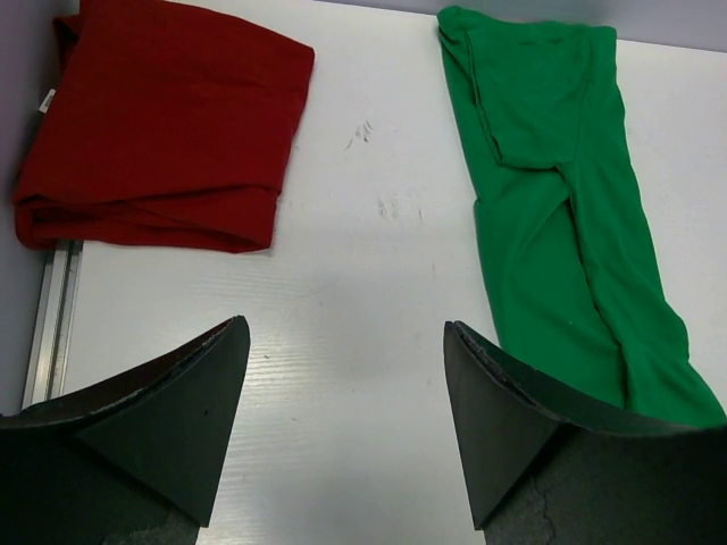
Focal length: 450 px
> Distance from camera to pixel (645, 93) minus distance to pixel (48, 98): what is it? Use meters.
0.16m
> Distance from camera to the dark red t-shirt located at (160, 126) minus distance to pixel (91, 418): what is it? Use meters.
0.31m
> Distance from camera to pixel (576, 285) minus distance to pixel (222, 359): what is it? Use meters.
0.31m
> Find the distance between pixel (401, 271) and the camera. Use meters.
0.41m
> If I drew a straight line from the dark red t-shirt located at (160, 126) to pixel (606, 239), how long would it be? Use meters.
0.44m
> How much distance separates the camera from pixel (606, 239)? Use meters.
0.45m
